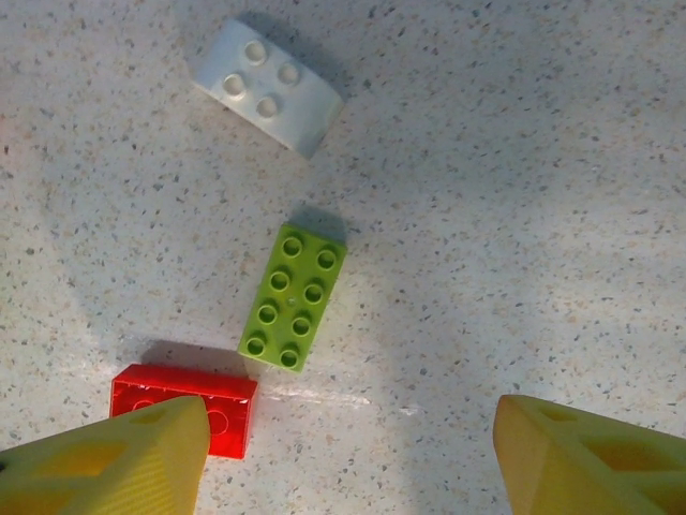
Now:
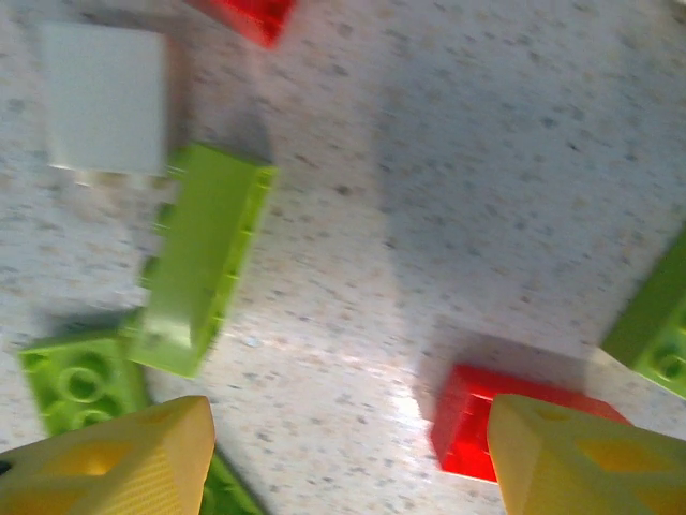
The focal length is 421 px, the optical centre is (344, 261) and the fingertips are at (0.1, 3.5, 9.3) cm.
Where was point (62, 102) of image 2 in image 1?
out of view
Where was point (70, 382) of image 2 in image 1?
out of view
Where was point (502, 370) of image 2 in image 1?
[178, 366]
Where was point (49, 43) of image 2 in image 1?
out of view
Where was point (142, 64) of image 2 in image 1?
out of view
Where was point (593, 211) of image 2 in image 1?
[208, 242]
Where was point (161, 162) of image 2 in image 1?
out of view
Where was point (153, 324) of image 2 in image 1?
out of view
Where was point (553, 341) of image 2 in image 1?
[209, 339]
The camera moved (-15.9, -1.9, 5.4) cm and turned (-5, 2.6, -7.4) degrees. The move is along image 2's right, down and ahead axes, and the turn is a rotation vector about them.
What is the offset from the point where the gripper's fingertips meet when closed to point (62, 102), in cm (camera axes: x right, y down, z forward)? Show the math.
Same point in image 1: out of view, so can't triangulate
Depth by eye ≈ 11.4 cm
Right of the camera = (x - centre x) * depth / focal length = (62 - 344) * 11.4 / 421 = -7.6 cm
Down from the camera = (y - centre y) * depth / focal length = (102 - 261) * 11.4 / 421 = -4.3 cm
Offset = (right, down, depth) - fingertips = (-7.6, -4.3, 11.4) - (0.1, 3.5, 9.3) = (-7.7, -7.8, 2.1) cm
Between the fingers? no
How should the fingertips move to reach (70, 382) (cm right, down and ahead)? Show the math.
Same point in image 1: out of view, so can't triangulate
Depth by eye ≈ 13.7 cm
Right of the camera ≈ -9.1 cm
Down from the camera ≈ 4.0 cm
Offset = (right, down, depth) - fingertips = (-9.1, 4.0, 13.7) - (0.1, 3.5, 9.3) = (-9.2, 0.5, 4.4) cm
Between the fingers? no
